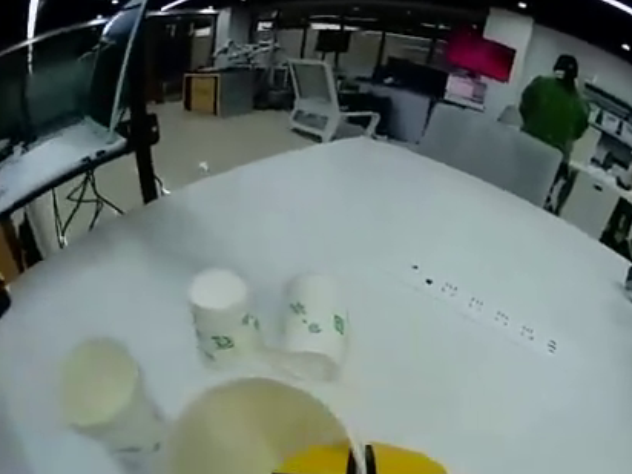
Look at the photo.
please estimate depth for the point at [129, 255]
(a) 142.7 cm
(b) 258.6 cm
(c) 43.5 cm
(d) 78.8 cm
c
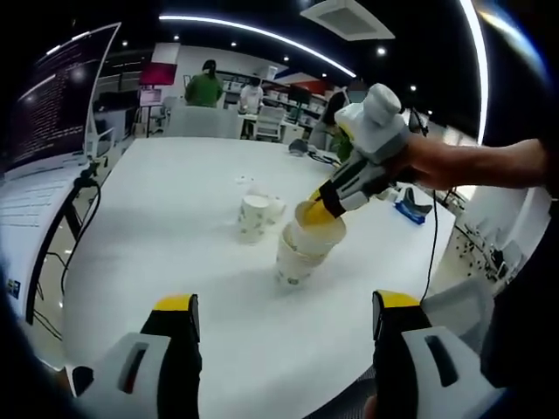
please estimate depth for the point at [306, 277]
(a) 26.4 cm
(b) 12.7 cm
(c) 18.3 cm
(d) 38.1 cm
a
